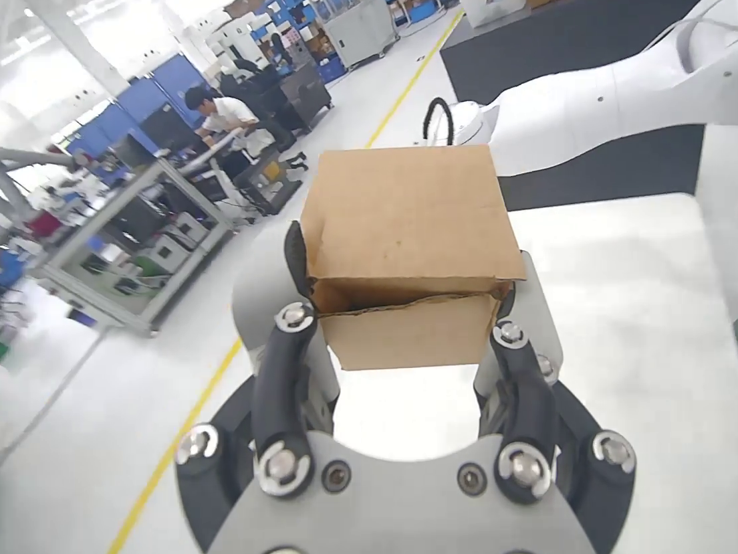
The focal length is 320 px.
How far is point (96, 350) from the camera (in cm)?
296.0
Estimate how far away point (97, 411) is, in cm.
223.1
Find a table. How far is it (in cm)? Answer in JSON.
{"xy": [622, 311], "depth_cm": 47.7}
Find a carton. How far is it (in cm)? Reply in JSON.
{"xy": [408, 212], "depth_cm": 12.4}
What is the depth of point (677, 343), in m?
0.416
